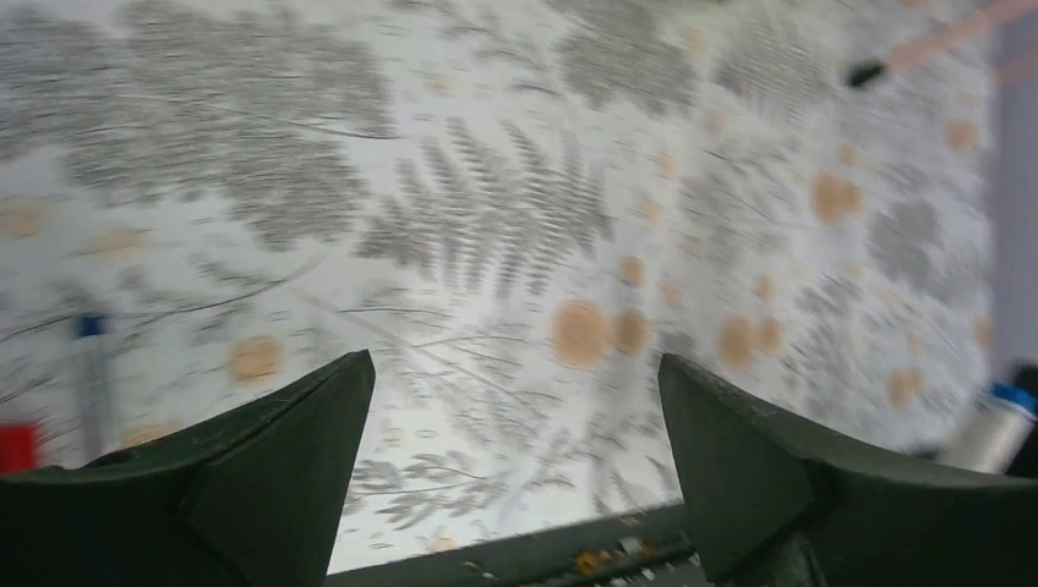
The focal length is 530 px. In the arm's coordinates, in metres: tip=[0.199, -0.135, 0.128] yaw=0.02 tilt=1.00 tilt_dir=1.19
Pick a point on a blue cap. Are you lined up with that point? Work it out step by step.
Blue cap: pixel (1004, 391)
Spot straight below the gripper: (385, 340)
Error right in the picture ~ 0.233 m
Error up in the picture ~ -0.021 m
Picture right, in the arm's axes = (cos(yaw), sin(yaw)) = (cos(0.02), sin(0.02)) = (1.000, 0.020)
Picture up, in the arm's axes = (-sin(yaw), cos(yaw)) = (-0.020, 1.000)
Move = error right * picture right + error up * picture up = 0.233 * (1.000, 0.020) + (-0.021) * (-0.020, 1.000) = (0.233, -0.016) m
Target = tip + move = (0.199, -0.135) + (0.233, -0.016) = (0.432, -0.151) m
Distance to move = sqrt(0.233**2 + (-0.016)**2) = 0.234 m
Lined up (within 0.02 m)? 0.234 >= 0.02, so no
